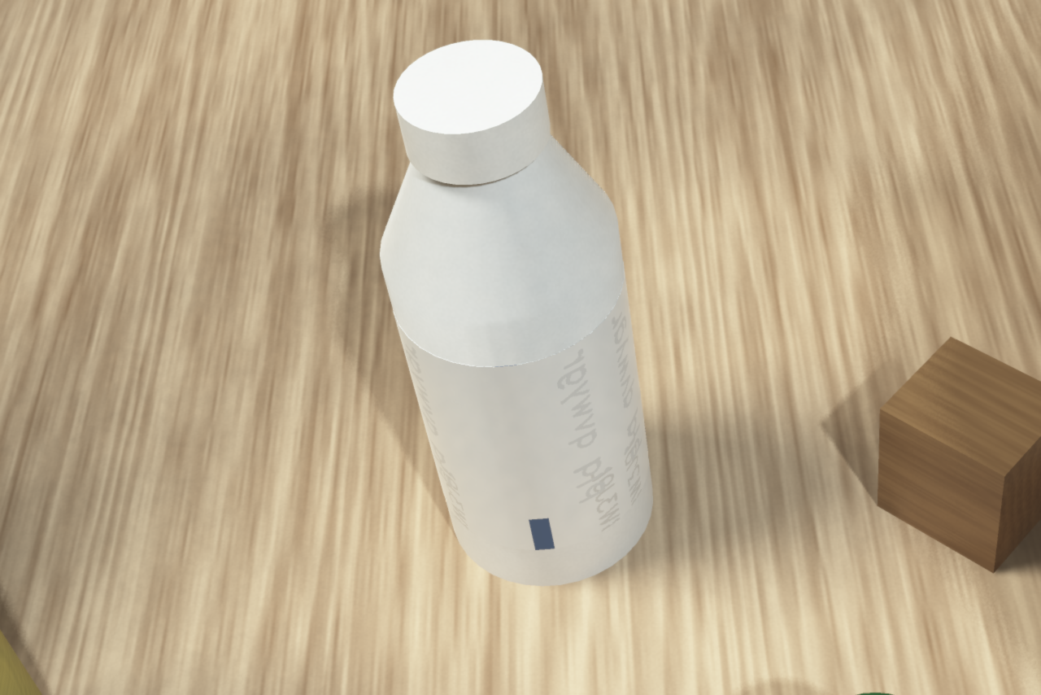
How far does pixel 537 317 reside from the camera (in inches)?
13.39

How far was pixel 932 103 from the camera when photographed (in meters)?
0.511

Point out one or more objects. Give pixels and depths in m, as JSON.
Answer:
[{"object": "block", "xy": [964, 453], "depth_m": 0.370}]

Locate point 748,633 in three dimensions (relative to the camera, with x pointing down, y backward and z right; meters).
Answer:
(0.067, -0.389, 0.054)

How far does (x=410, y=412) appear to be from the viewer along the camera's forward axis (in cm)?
45.2

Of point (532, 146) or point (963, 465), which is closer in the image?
point (532, 146)

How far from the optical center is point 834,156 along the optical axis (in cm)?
50.0

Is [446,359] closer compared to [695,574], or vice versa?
[446,359]

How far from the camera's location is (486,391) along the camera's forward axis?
0.355 metres

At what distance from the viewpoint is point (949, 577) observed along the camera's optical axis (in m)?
0.392

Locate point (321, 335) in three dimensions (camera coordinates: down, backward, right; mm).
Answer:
(-3, -478, -58)

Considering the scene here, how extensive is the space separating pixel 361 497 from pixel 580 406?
93mm

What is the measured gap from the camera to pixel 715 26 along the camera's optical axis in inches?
21.81

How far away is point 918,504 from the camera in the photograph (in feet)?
1.297

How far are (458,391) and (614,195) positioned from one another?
0.160 meters

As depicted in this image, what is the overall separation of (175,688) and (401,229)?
0.442ft

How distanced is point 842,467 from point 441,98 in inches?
6.15

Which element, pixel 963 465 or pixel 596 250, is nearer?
pixel 596 250
